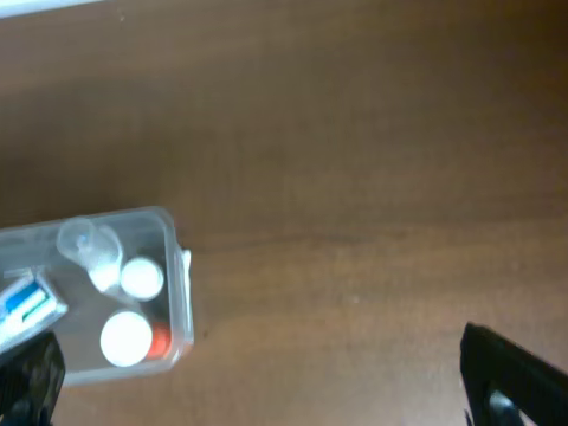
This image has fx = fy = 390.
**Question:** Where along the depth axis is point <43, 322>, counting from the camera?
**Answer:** 0.368 m from the camera.

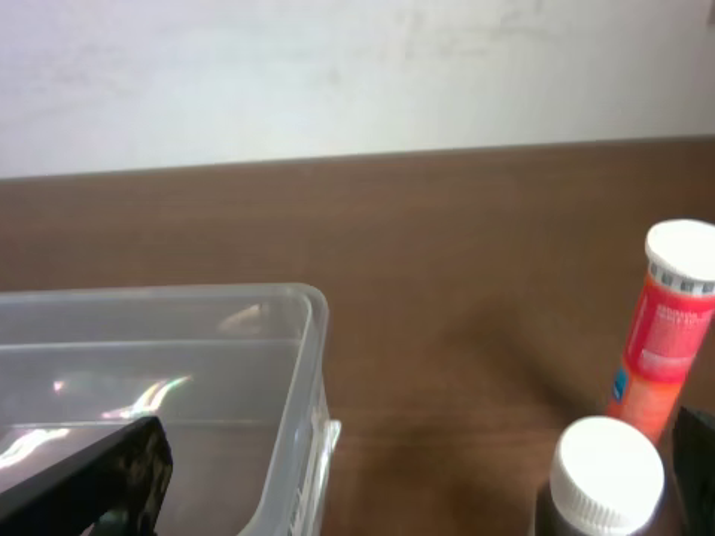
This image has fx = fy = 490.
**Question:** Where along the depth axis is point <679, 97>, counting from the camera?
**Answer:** 0.516 m from the camera.

